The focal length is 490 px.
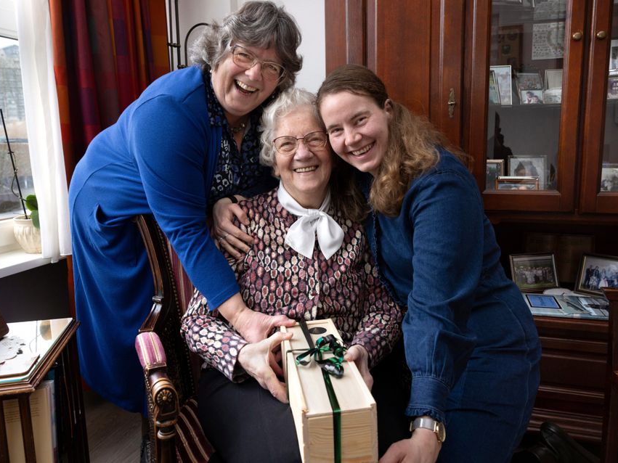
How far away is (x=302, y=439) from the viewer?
820 mm

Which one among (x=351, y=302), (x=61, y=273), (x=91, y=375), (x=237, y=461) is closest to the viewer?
(x=237, y=461)

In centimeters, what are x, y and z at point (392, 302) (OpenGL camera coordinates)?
(24, -20, -140)

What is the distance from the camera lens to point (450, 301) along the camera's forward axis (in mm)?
1103

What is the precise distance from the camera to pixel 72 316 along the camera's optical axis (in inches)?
88.9

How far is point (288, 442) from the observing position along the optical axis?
1.08m

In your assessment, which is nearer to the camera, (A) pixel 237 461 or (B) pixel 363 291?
(A) pixel 237 461

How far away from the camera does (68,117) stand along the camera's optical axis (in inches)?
79.2

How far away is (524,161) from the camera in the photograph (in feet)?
6.34

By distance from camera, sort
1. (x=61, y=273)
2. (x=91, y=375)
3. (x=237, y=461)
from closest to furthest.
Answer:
(x=237, y=461)
(x=91, y=375)
(x=61, y=273)

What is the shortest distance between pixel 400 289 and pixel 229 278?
467 mm

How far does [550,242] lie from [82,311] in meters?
1.97

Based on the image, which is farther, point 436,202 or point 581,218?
point 581,218

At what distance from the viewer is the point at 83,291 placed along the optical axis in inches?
70.6

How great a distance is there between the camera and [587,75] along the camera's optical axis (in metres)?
1.78

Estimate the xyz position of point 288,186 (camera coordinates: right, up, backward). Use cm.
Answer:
(-6, 13, -140)

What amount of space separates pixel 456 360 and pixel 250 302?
21.8 inches

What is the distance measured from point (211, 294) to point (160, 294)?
275 millimetres

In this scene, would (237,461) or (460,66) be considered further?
(460,66)

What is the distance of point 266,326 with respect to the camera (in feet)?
4.12

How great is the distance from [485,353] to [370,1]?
1417 mm

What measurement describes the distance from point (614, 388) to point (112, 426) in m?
2.00

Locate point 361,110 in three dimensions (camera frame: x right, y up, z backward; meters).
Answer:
(0.13, 0.31, -1.26)
